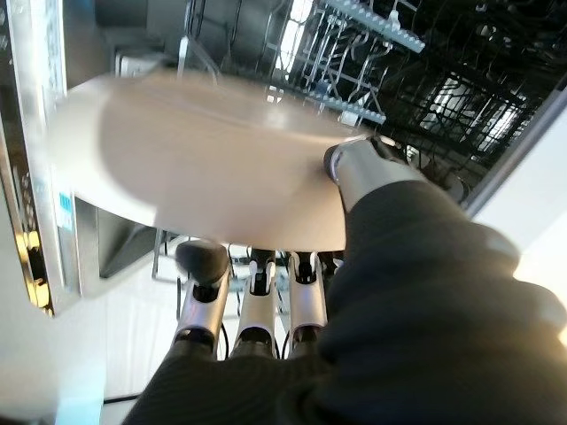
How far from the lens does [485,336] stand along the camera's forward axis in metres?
0.041

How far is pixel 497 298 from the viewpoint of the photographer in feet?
0.143

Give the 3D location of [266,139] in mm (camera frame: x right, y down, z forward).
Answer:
(-4, -30, 107)

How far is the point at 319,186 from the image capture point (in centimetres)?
10.5

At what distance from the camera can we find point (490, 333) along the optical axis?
0.136 feet

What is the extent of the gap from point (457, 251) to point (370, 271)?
0.051ft

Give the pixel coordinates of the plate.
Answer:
(213, 168)

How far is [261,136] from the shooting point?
0.107m

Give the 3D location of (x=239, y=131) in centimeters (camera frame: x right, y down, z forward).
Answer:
(-1.5, -3.3, 10.6)

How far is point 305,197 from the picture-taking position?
10.5cm

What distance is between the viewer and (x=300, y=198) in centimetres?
10.5

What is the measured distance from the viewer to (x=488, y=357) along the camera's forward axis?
1.57 inches
